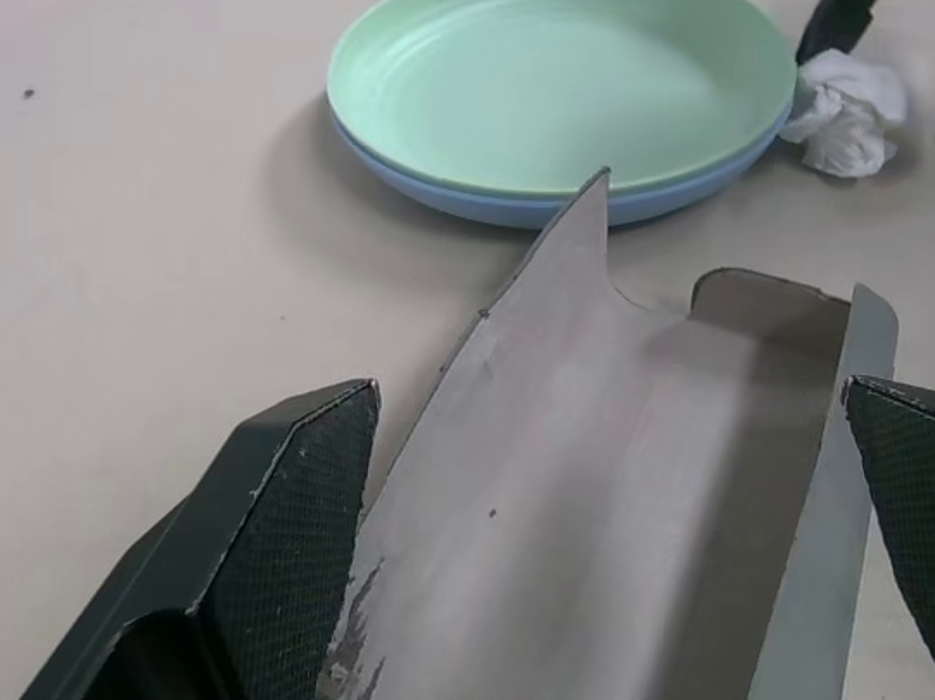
After flipping this image so top swaps with bottom, is the tissue on the left or right? right
With x growing to the right, is centre_x minus the tissue's x less than zero? yes
